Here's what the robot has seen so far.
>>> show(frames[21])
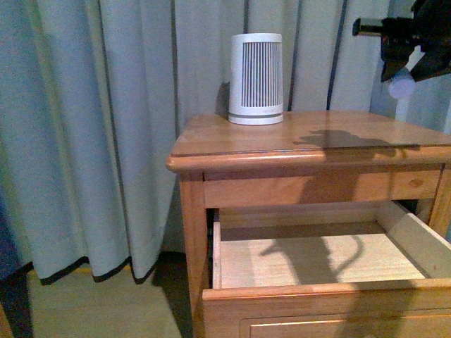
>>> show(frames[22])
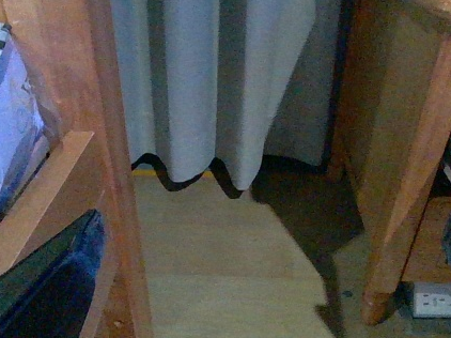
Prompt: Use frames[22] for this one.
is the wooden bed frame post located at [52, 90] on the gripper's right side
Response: No

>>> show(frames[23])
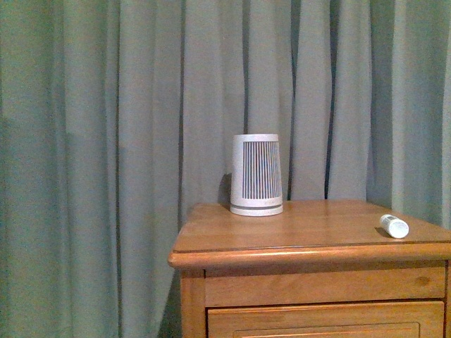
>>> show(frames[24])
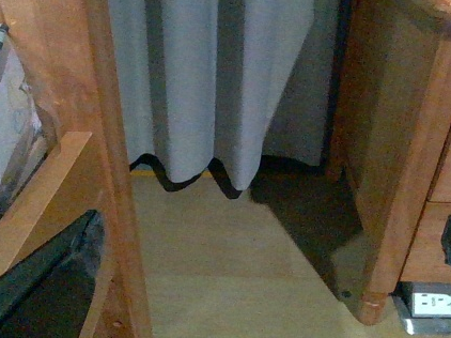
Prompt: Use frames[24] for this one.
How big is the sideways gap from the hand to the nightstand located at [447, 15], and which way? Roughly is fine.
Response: 18cm to the right

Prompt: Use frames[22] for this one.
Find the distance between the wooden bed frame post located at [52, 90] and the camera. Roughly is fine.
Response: Approx. 34cm

